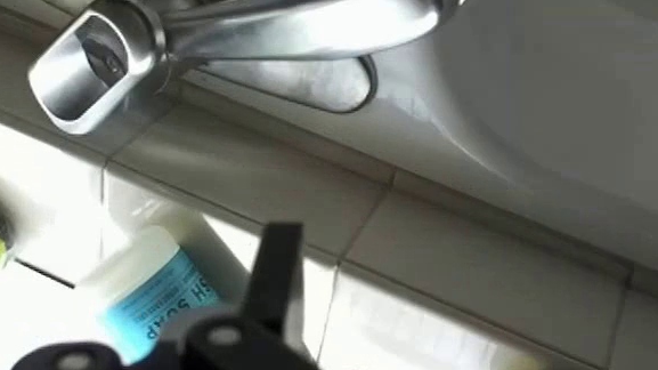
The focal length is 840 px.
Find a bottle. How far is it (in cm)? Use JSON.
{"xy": [145, 286], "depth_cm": 45.6}
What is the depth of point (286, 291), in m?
0.131
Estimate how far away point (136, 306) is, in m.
0.458
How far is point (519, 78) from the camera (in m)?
0.551
